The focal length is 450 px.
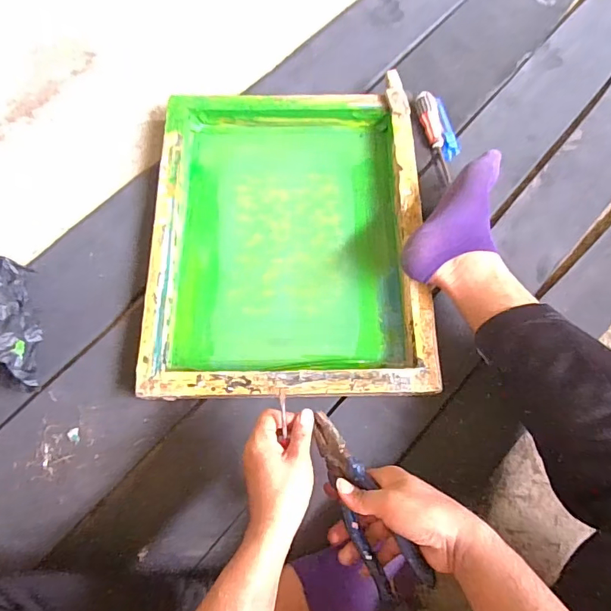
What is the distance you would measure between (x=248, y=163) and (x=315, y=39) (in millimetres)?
330

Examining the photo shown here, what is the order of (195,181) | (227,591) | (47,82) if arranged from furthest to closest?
1. (47,82)
2. (195,181)
3. (227,591)

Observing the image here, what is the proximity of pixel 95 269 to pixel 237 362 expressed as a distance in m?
0.282

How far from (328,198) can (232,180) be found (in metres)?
0.164

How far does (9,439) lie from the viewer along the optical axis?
0.615 meters

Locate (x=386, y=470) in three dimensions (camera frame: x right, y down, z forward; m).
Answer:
(0.085, 0.173, 0.472)

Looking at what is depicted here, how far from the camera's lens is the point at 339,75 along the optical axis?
0.840 m

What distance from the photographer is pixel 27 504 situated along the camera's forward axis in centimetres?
58.9

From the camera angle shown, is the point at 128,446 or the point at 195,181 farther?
the point at 195,181

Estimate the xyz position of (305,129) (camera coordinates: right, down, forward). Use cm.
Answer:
(-0.1, -30.6, 78.2)

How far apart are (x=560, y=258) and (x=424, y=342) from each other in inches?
11.47

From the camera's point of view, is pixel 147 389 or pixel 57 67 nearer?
pixel 147 389

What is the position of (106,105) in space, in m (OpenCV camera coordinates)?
(-0.372, -0.374, 0.841)

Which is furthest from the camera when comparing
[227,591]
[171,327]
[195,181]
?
[195,181]

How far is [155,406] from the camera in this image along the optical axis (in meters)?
0.638

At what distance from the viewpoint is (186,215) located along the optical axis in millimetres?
720

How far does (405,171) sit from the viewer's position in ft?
2.339

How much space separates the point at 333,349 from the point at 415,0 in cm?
73.0

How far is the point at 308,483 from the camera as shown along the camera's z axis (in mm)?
464

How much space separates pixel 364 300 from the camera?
69.5cm

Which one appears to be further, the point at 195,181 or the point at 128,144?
the point at 128,144

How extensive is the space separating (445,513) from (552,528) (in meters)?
0.283

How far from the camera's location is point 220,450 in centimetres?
63.3
